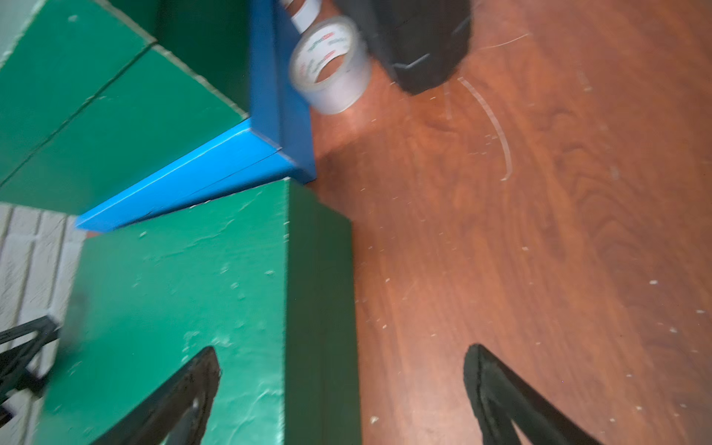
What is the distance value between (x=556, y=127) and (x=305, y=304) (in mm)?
251

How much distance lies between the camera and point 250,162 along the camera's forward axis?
257 millimetres

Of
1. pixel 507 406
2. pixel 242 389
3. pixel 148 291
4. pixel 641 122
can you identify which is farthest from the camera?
pixel 148 291

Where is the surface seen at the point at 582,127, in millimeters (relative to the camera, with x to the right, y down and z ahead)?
(196, -71, 206)

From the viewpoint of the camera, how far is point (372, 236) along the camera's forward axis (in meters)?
0.266

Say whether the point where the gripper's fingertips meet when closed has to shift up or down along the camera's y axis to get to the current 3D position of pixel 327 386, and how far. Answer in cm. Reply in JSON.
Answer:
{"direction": "down", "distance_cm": 6.9}

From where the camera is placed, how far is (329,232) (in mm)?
234

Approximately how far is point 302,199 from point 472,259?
0.507 feet

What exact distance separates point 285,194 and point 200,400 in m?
0.129

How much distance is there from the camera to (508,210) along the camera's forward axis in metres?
0.216

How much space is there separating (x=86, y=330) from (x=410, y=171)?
379 mm

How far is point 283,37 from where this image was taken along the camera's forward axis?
1.089ft

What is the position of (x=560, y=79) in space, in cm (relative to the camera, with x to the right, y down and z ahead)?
(19.0, -11.6, 22.1)

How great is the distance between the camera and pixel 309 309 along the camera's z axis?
0.189m

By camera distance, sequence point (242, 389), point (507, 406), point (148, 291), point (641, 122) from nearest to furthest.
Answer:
point (507, 406) → point (242, 389) → point (641, 122) → point (148, 291)

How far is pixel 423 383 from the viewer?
0.215 metres

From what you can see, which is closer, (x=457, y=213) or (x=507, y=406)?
(x=507, y=406)

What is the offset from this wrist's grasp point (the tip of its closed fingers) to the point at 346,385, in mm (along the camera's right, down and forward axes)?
(-1, 83, 122)

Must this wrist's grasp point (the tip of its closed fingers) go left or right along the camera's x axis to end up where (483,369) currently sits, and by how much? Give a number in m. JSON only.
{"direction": "right", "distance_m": 0.045}

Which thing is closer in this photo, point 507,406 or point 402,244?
point 507,406

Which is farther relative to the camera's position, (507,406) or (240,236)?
(240,236)

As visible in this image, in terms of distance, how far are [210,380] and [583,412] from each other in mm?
235

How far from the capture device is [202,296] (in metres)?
0.200

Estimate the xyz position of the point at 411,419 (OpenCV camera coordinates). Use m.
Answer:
(0.055, 0.159, 0.213)

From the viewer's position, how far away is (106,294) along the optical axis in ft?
0.876

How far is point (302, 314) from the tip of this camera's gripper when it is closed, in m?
0.091

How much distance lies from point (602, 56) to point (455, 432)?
0.316 metres
